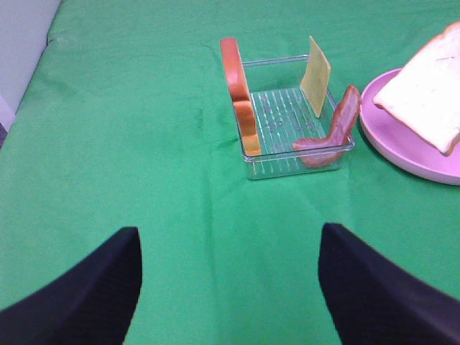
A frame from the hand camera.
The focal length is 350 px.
Would an arrow drawn from the gripper pointing toward the bread slice near 422,96 aim to the left or right? Answer: Right
Which side of the bread slice near 422,96 is its near side to the gripper, left or right, as the camera sees it? Answer: Left
